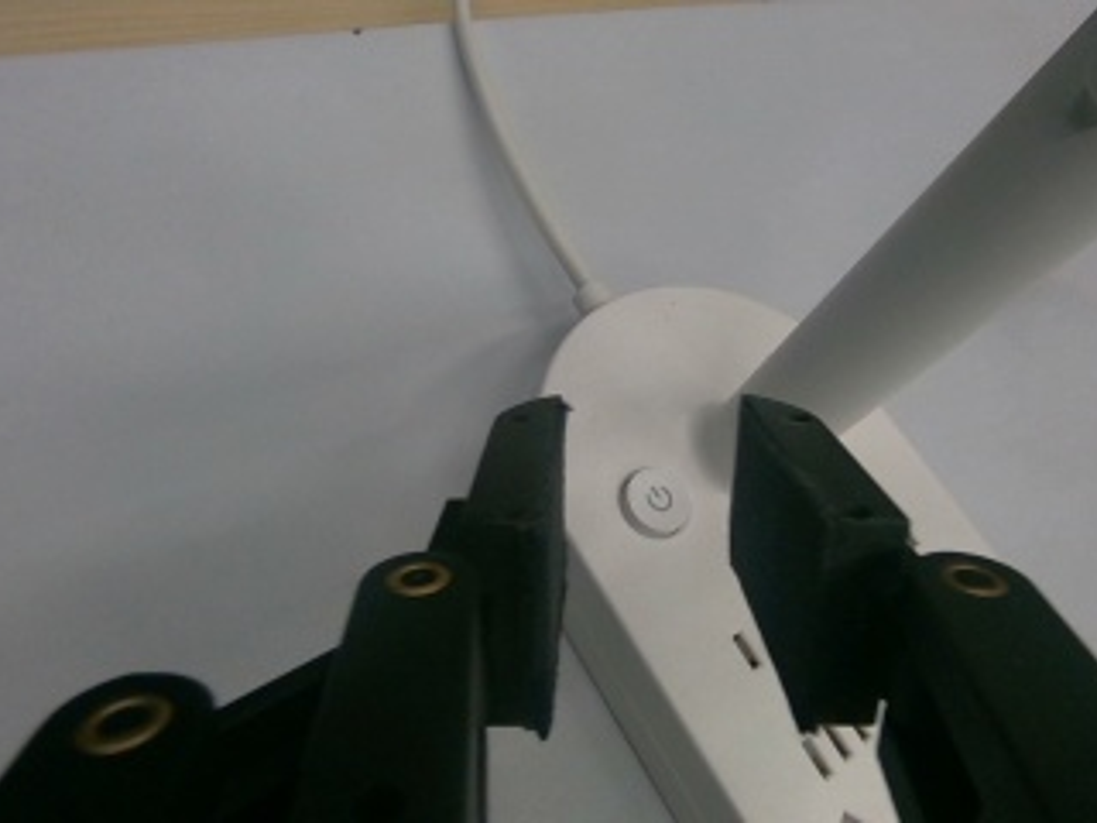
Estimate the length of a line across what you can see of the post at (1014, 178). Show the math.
Physical size ≈ 2.1 cm
Edge pixels: (981, 135), (1072, 255)
Apparent size = sqrt((1072 - 981)^2 + (255 - 135)^2) = 151 px
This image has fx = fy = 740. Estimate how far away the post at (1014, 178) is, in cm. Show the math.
Depth = focal length * physical size / apparent size = 740 * 2.1 / 151 = 10.3 cm
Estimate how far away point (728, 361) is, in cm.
19.0
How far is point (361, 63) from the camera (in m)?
0.24
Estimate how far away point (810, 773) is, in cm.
14.5
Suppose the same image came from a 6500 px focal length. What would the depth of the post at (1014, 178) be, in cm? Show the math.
Depth = focal length * physical size / apparent size = 6500 * 2.1 / 151 = 90.4 cm
